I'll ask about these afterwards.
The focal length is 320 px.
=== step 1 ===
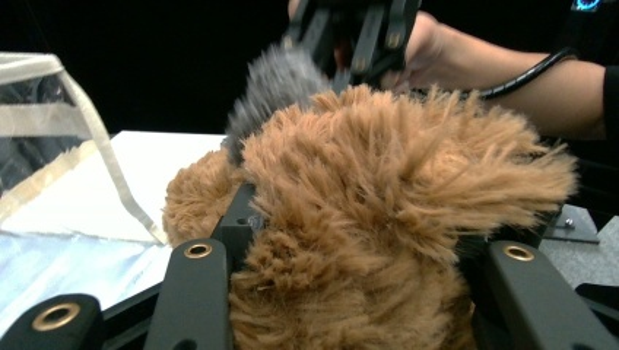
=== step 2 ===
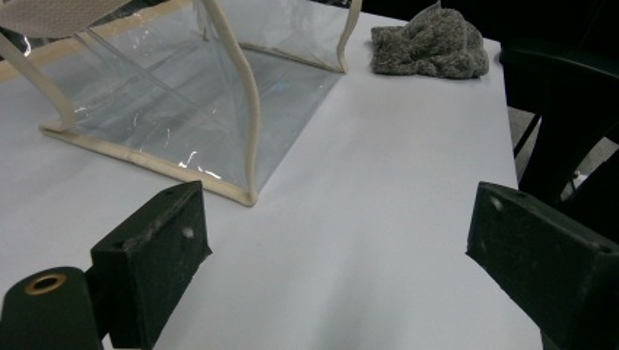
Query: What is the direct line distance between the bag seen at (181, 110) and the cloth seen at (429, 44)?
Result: around 32.2 cm
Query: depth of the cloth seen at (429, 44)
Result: around 41.7 cm
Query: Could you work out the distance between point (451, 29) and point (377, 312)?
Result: around 38.6 cm
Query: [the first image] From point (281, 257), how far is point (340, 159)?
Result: around 2.8 cm
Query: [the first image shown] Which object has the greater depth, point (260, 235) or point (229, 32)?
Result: point (229, 32)
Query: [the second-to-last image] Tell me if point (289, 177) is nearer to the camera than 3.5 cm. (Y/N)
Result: N
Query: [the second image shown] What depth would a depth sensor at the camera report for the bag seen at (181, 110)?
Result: around 31.5 cm
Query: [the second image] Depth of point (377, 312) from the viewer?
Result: around 19.2 cm
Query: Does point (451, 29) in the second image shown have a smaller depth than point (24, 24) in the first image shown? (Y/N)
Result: Y
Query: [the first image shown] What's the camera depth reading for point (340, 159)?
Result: around 8.1 cm
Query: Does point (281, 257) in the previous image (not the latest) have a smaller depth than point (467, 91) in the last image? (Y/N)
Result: Y
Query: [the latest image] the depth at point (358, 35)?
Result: around 49.2 cm
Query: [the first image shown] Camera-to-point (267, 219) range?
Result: around 8.1 cm
